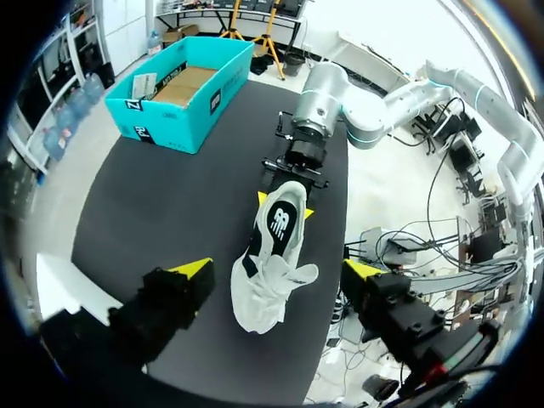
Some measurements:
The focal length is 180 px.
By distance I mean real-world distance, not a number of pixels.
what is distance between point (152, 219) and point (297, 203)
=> approximately 31.6 centimeters
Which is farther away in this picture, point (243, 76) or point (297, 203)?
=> point (243, 76)
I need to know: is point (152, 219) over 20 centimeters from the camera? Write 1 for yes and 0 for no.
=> 1
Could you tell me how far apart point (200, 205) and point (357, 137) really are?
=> approximately 40.4 centimeters
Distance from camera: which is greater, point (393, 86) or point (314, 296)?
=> point (393, 86)
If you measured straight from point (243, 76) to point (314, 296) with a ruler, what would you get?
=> approximately 67.9 centimeters
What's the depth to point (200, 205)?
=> approximately 36.5 centimeters
